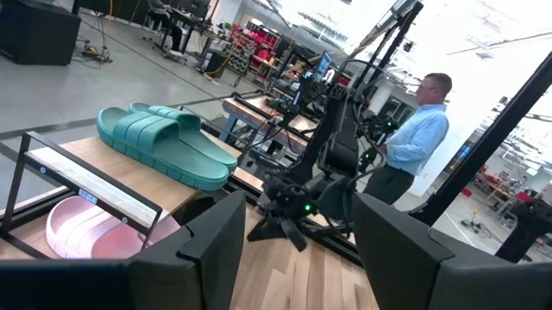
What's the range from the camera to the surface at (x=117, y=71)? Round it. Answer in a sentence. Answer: The depth is 375 centimetres.
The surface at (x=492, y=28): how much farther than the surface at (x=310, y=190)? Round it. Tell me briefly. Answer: About 345 centimetres further away.
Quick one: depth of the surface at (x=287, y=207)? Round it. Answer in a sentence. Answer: It's 57 centimetres away.
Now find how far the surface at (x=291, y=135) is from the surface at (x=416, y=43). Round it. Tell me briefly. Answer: About 367 centimetres apart.
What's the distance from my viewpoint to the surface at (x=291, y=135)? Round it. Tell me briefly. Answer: Depth: 184 centimetres.
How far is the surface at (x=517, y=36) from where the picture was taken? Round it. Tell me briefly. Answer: 389 centimetres.
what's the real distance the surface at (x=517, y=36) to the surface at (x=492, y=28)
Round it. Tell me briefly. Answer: Looks like 34 centimetres.
